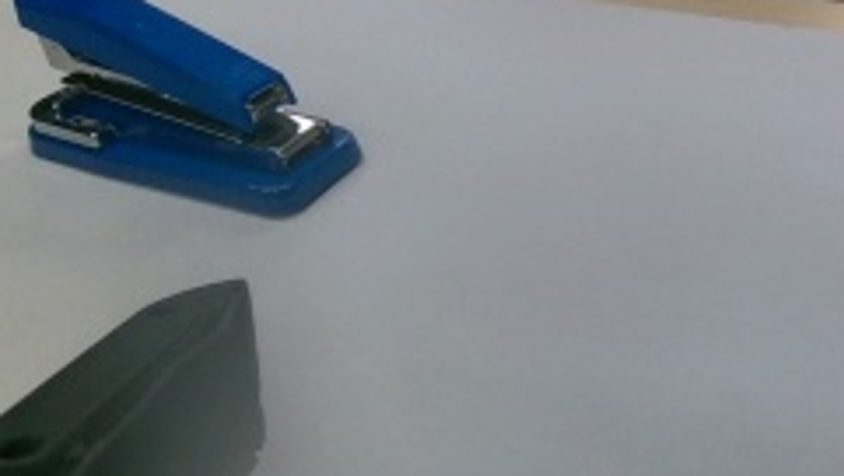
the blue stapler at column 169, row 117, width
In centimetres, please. The blue stapler at column 169, row 117 is approximately 5.8 centimetres in width.
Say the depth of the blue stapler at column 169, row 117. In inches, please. The estimated depth of the blue stapler at column 169, row 117 from the camera is 10.8 inches.
